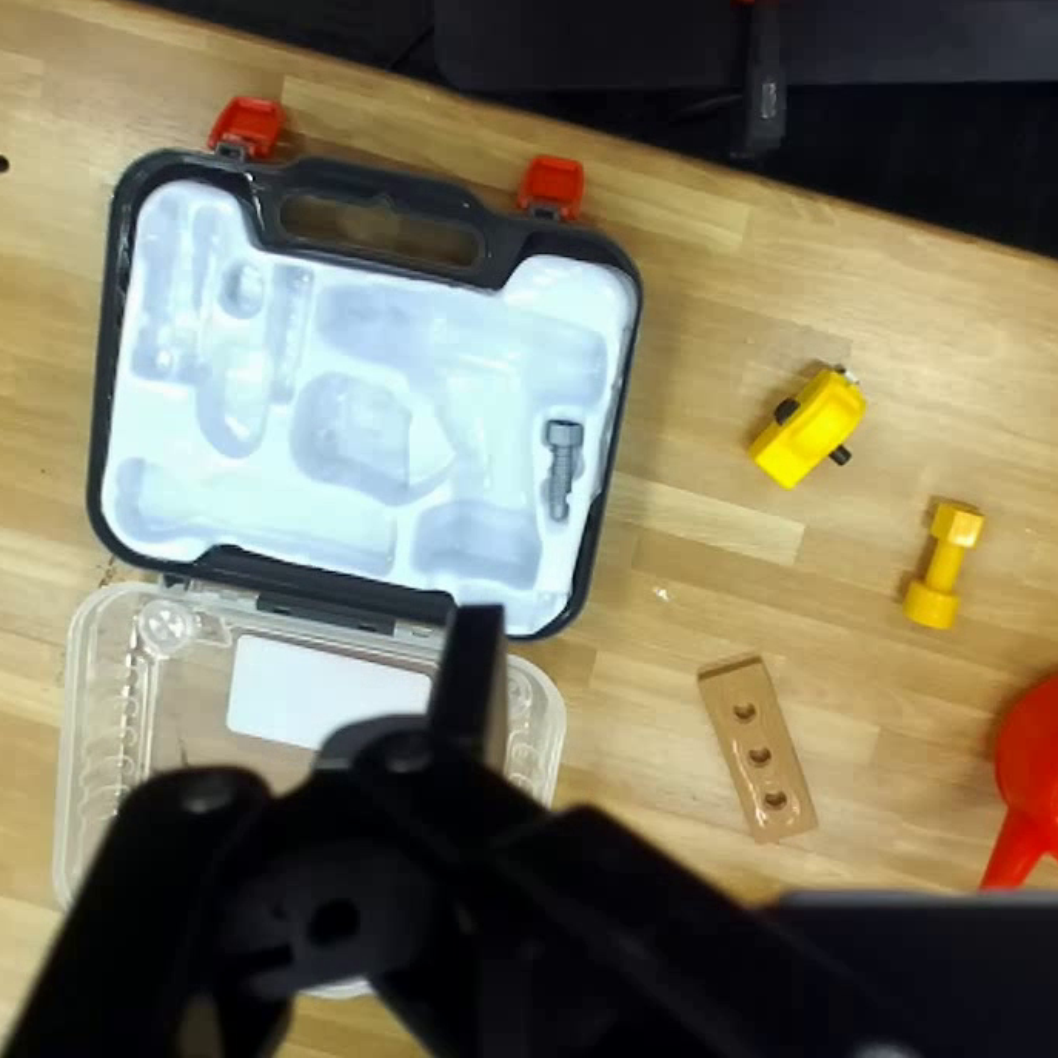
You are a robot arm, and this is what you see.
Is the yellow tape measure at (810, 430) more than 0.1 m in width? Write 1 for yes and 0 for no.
0

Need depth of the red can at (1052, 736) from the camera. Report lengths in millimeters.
about 619 mm

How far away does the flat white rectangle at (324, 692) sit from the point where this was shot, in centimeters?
about 69.9 cm

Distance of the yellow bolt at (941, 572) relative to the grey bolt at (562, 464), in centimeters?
about 21.9 cm

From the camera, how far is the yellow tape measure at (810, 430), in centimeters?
about 59.2 cm

